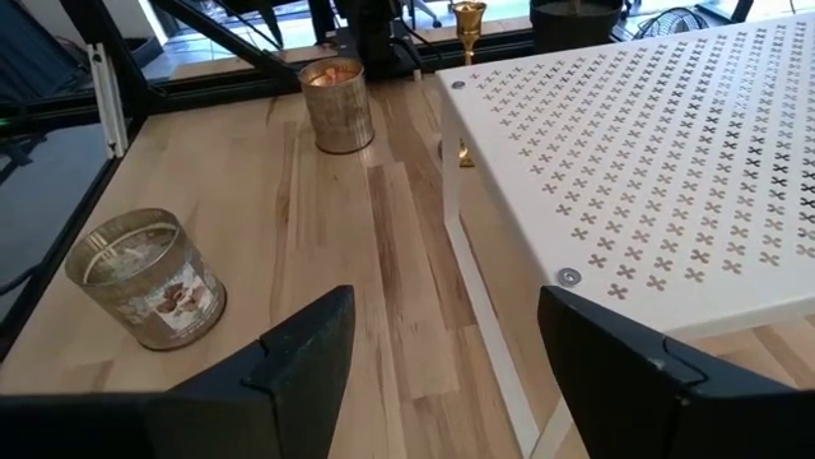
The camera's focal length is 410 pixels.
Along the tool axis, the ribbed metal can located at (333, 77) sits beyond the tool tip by 43.2 centimetres.
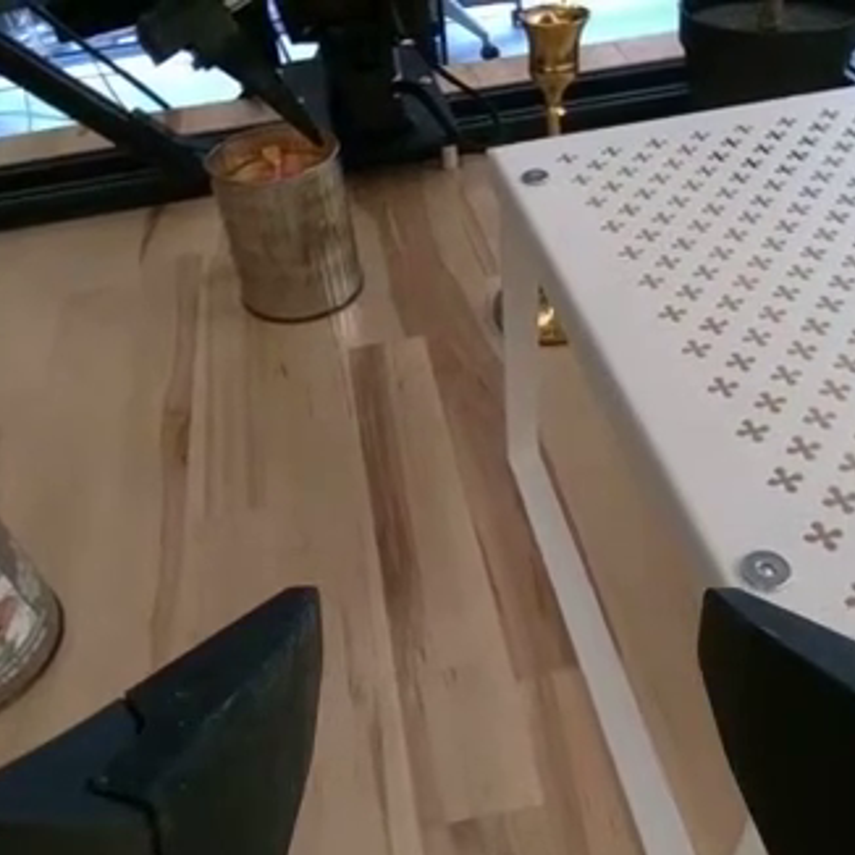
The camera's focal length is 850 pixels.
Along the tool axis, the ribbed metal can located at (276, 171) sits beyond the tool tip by 41.3 centimetres.
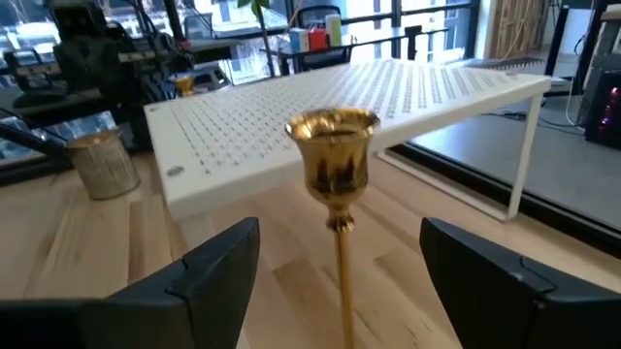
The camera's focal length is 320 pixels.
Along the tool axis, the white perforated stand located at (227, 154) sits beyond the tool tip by 8.9 centimetres.
